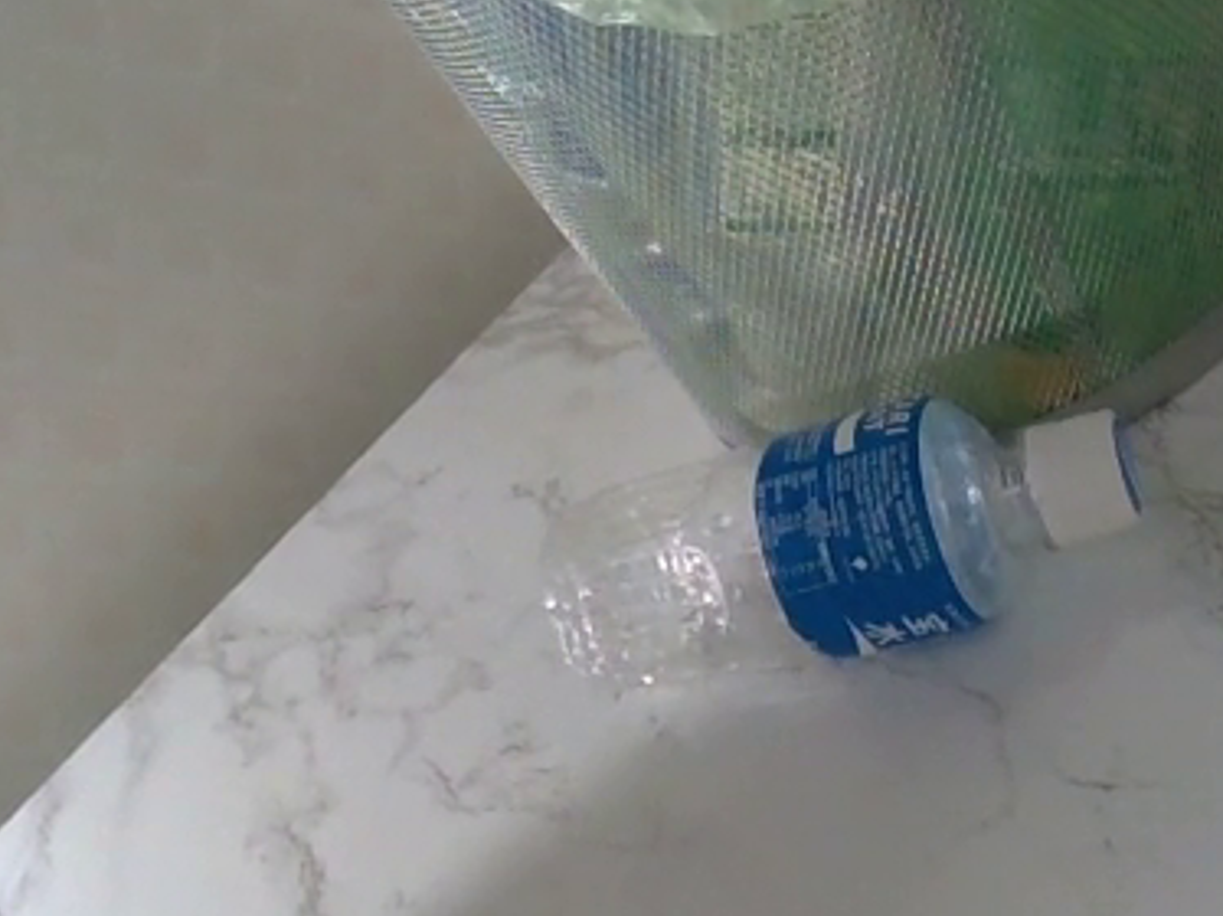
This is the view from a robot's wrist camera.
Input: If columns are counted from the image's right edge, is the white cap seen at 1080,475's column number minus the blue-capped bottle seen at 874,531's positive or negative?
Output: negative
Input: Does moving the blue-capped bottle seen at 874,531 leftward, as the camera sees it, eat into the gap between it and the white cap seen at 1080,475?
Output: no
